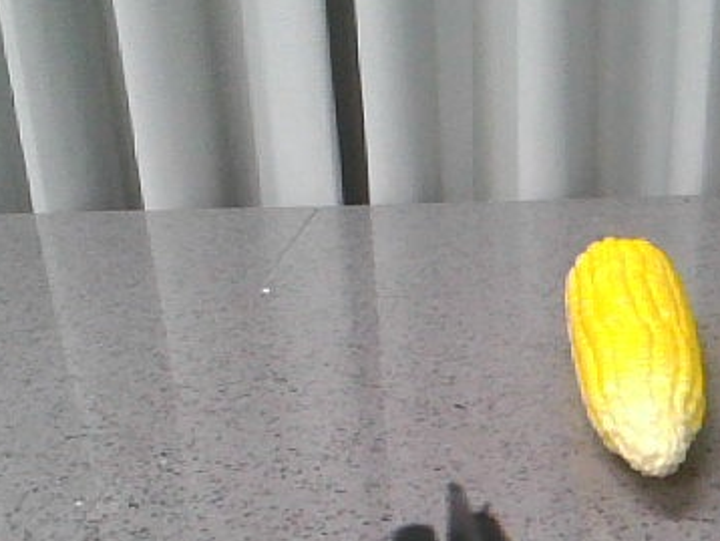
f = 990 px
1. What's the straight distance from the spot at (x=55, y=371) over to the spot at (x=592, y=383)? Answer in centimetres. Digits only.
25.7
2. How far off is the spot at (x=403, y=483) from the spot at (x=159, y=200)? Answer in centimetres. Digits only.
49.1
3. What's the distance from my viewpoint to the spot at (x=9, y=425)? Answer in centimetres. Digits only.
41.8
